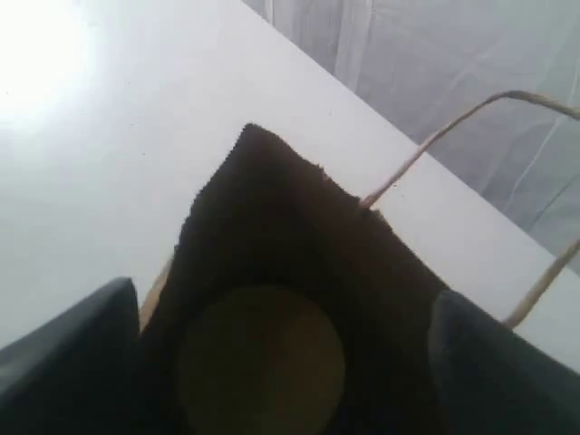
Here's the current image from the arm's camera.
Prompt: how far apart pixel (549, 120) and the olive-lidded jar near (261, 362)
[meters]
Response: They're about 0.479m apart.

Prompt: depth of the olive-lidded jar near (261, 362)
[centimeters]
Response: Approximately 23.9cm.

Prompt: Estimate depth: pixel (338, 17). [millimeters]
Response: Pixel (338, 17) sits about 769mm away.

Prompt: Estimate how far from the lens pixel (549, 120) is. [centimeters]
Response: Roughly 53.9cm.

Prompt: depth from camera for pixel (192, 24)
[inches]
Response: Somewhere near 27.8in.

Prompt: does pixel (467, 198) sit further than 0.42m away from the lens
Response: yes

